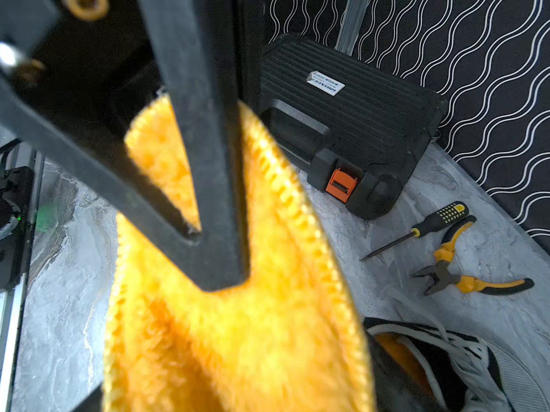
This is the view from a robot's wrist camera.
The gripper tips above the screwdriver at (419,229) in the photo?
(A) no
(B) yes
A
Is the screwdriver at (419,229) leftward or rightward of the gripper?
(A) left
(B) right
B
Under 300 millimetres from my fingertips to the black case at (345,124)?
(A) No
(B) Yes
A
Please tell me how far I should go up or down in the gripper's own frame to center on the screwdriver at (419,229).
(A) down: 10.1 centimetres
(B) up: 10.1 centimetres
A
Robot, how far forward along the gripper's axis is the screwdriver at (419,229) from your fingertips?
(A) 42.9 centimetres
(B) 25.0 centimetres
B
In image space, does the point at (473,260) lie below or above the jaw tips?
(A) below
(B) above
B
